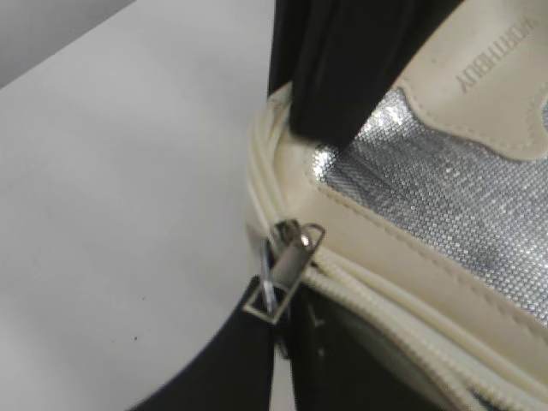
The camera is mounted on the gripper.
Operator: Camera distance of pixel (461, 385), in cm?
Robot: 8.7 cm
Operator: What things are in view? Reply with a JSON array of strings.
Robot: ["bag or pouch", "zipper pull", "black gripper fingers", "pale surface"]
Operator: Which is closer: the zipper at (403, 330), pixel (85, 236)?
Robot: the zipper at (403, 330)
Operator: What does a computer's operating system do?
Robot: It manages the computer's hardware and lets other programs run on it.
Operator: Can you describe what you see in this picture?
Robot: Black gripper fingers are close to the metal zipper pull of a cream-trimmed bag or pouch with a sparkly silver panel, on a pale surface.
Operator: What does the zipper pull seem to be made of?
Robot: Shiny metal
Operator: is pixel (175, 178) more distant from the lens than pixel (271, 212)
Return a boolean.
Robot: true
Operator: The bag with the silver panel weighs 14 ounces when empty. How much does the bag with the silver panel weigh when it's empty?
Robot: It weighs 14 ounces when empty.
